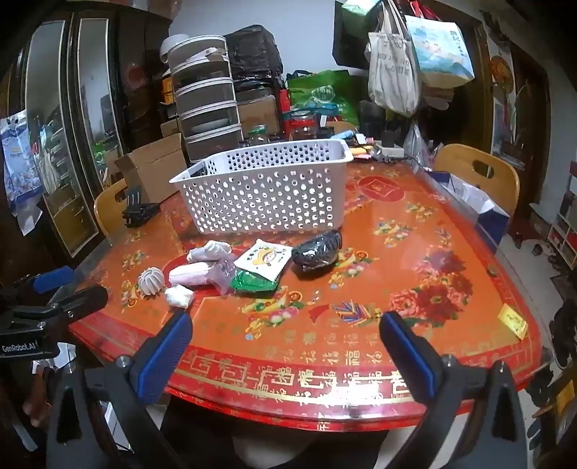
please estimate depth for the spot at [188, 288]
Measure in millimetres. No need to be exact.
approximately 298mm

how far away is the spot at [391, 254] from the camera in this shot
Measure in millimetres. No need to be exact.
approximately 307mm

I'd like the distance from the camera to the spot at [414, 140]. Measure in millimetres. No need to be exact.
approximately 828mm

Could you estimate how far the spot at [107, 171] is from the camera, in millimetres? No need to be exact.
approximately 1446mm

